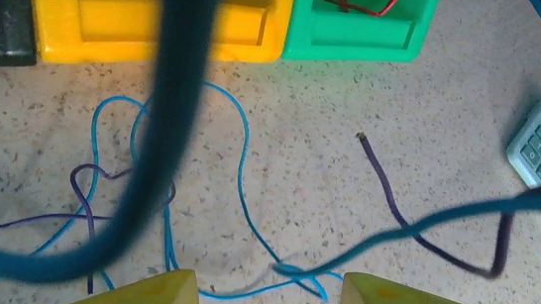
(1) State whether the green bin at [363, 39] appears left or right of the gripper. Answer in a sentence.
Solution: I'd say right.
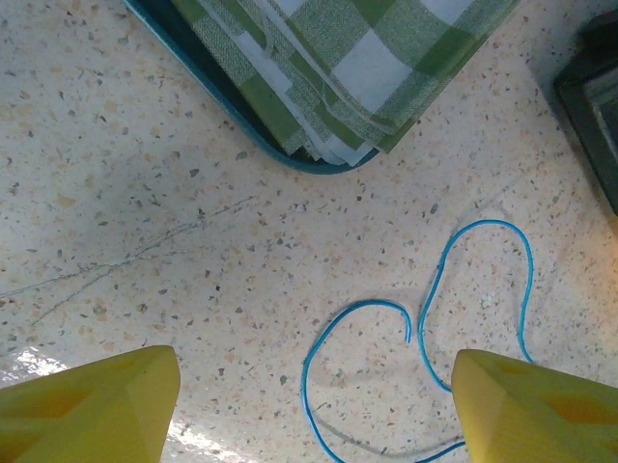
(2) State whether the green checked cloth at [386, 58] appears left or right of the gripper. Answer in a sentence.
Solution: I'd say right.
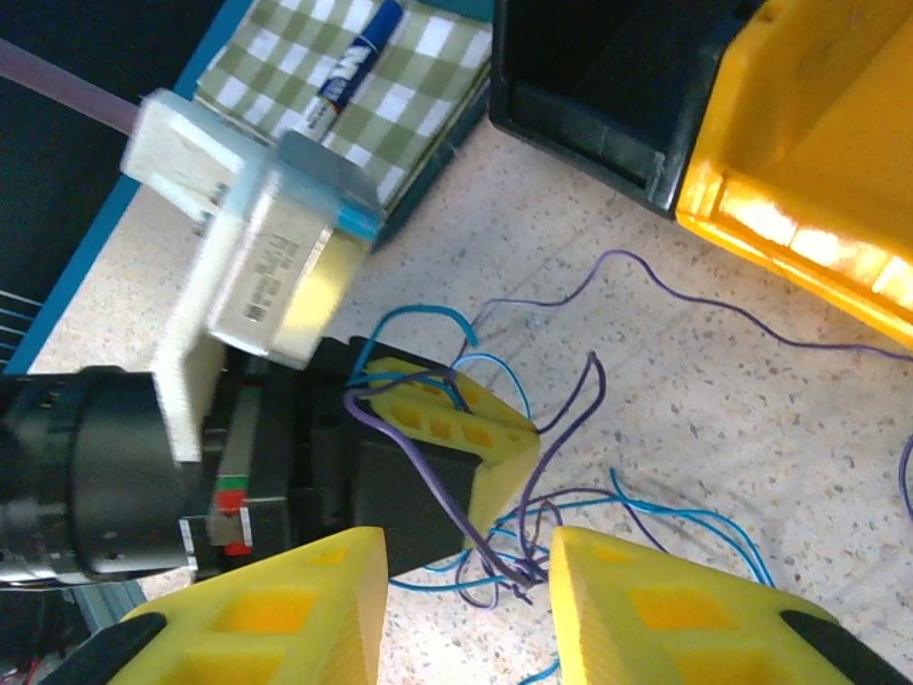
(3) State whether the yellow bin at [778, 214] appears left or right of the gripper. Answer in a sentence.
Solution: I'd say right.
